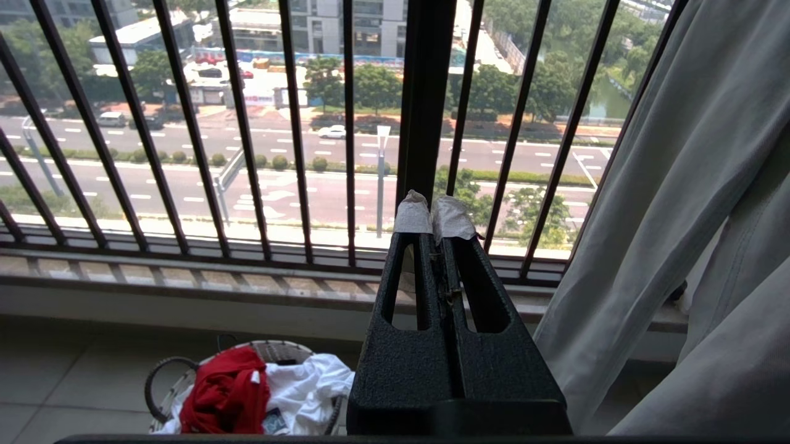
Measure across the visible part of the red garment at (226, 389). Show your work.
Actual size ≈ 13.6 cm
Opposite edges: (193, 389), (269, 390)
Size in pixels = √((269 - 193)² + (390 - 389)²) = 76 px
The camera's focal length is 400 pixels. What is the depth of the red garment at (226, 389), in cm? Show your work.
Depth = focal length · actual size / size in pixels = 400 · 13.6 / 76 = 71.6 cm
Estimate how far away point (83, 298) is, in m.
1.243
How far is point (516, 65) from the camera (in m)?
0.842
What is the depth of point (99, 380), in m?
1.181
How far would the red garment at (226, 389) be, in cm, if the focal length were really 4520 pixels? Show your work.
Depth = focal length · actual size / size in pixels = 4520 · 13.6 / 76 = 808.8 cm
